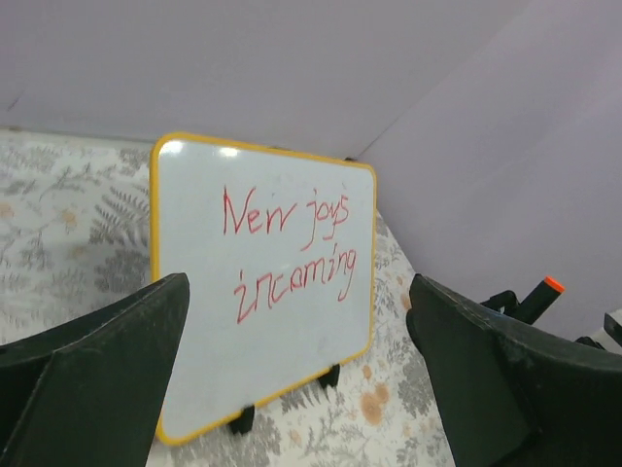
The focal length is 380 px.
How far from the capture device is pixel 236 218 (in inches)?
14.86

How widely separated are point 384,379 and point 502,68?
66.6cm

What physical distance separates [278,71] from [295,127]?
179 millimetres

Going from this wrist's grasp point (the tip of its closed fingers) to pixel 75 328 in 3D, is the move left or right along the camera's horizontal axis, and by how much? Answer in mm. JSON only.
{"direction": "left", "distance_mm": 54}

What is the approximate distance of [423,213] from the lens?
3.013 feet

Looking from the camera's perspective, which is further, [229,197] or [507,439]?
[229,197]

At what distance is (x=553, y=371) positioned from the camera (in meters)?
0.066

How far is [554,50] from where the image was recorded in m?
0.724

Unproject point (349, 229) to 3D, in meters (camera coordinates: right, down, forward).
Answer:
(0.063, -0.011, 0.523)

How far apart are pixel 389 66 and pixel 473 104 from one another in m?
0.230

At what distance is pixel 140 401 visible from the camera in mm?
109

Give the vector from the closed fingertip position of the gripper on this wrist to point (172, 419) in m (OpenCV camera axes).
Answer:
(-0.115, 0.145, 0.188)

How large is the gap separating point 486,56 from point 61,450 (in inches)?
37.24

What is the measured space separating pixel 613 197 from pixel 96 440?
866 millimetres

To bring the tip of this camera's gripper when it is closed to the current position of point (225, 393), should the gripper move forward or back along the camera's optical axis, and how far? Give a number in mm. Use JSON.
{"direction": "forward", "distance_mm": 231}

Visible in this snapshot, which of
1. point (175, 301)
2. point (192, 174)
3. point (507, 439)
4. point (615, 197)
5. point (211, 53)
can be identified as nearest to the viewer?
point (507, 439)

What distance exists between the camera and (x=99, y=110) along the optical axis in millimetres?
495

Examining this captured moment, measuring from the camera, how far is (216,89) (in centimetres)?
56.7

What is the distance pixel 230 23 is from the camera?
18.73 inches

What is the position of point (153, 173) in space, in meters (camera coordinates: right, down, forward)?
(-0.123, -0.052, 0.311)

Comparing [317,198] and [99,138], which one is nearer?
[317,198]

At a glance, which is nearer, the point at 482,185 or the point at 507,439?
the point at 507,439

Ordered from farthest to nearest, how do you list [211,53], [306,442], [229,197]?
[211,53], [306,442], [229,197]

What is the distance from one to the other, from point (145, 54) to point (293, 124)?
0.340m

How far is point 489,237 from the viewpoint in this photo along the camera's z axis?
82.9 centimetres

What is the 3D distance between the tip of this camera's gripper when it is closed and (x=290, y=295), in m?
0.298

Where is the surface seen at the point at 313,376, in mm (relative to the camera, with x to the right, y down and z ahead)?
(13, 176, 482)
